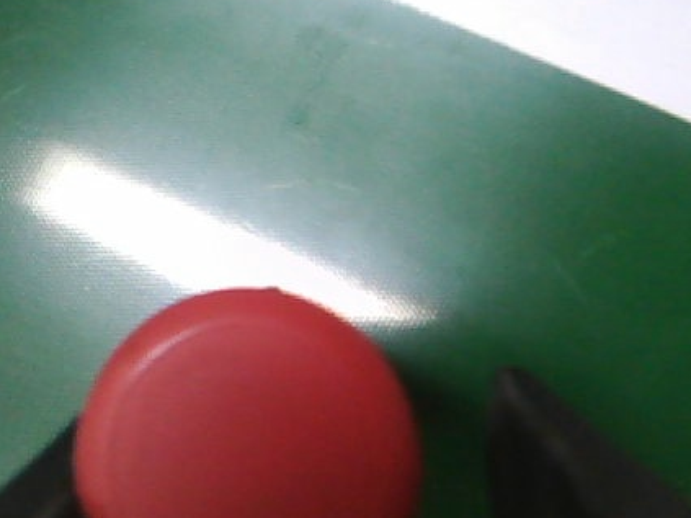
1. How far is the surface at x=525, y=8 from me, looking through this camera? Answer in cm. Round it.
25 cm.
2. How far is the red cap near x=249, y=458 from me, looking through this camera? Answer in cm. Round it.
8 cm.
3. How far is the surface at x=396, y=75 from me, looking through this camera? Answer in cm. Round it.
17 cm.
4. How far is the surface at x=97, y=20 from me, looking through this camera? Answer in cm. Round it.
18 cm.
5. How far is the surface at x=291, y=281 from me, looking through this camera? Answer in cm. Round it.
17 cm.
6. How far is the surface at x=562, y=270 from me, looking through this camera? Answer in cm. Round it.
16 cm.
